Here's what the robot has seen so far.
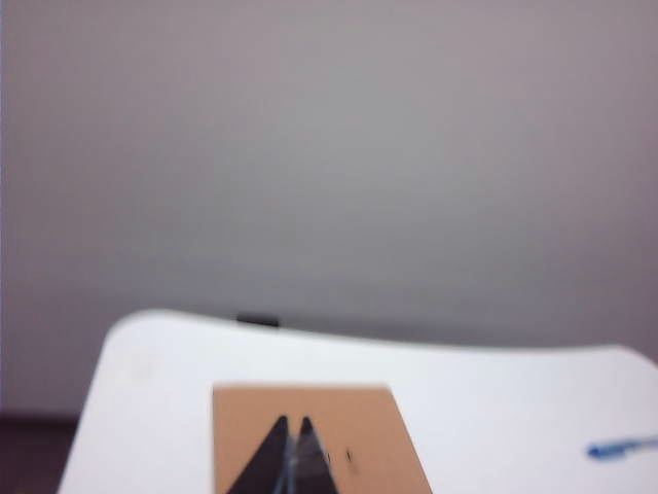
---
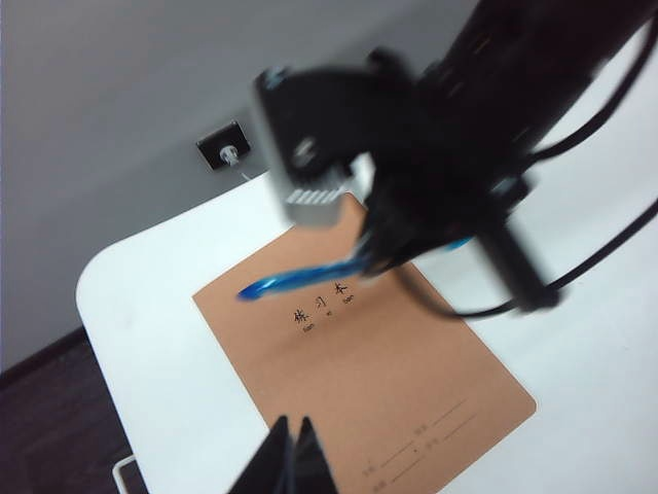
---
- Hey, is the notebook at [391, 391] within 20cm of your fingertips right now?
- Nope.
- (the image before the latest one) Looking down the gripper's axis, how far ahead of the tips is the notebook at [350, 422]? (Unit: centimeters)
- Roughly 24.1cm.
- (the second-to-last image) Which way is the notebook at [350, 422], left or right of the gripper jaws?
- Right.
